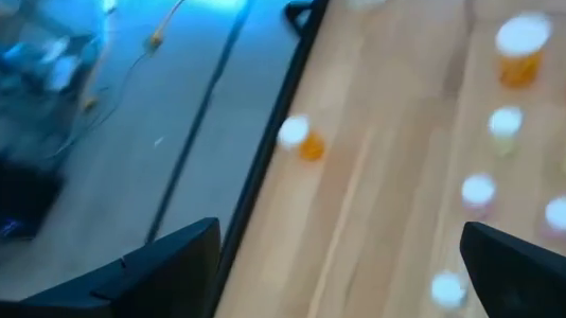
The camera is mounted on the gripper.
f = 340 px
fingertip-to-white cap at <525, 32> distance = 33.9cm.
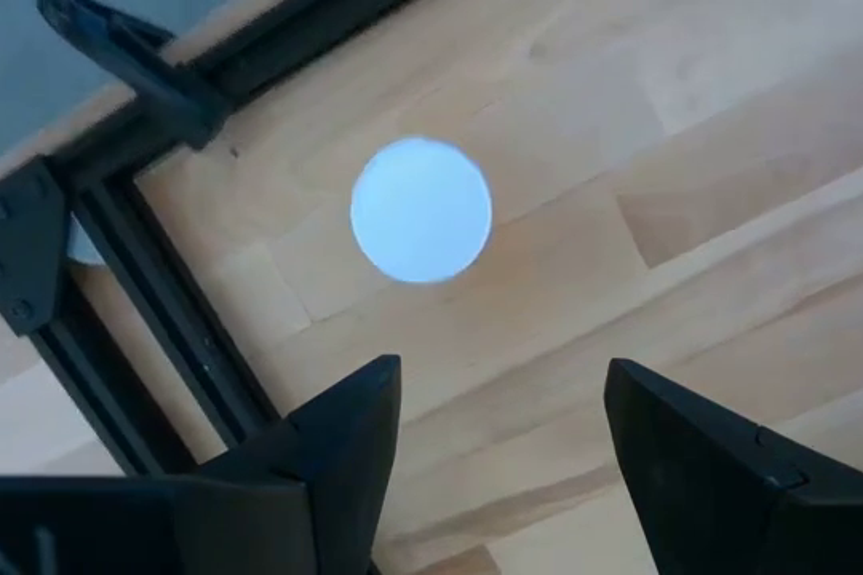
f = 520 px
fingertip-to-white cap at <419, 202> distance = 7.5cm.
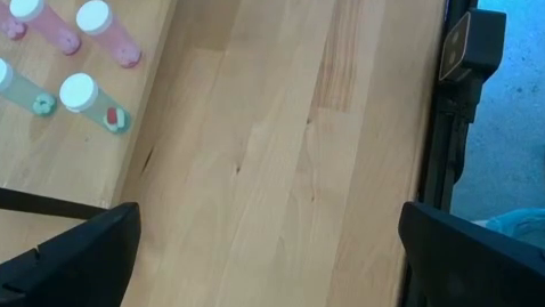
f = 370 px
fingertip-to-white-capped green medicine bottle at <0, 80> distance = 26.0cm.
